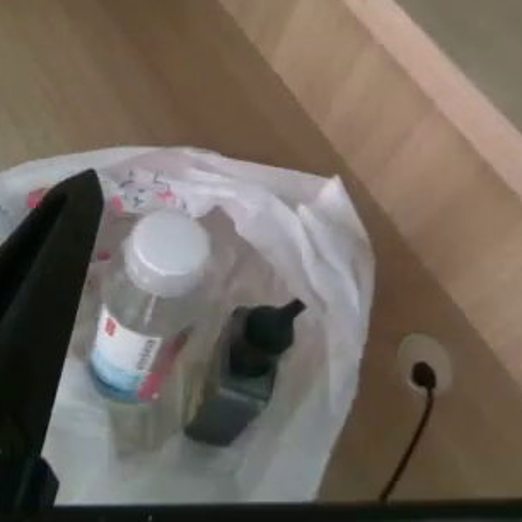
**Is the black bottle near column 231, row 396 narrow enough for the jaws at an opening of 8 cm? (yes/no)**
Yes

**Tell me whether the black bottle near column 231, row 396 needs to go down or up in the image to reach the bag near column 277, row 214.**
Up

